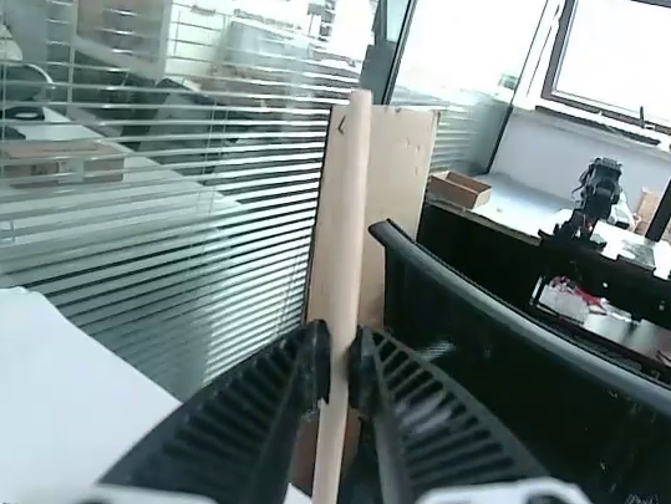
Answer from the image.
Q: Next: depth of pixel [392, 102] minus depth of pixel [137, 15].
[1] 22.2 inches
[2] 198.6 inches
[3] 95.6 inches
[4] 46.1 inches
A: 1
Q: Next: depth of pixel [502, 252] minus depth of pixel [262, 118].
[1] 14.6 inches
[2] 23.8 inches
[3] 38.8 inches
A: 2
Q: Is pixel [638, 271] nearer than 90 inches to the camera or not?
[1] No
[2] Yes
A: 2
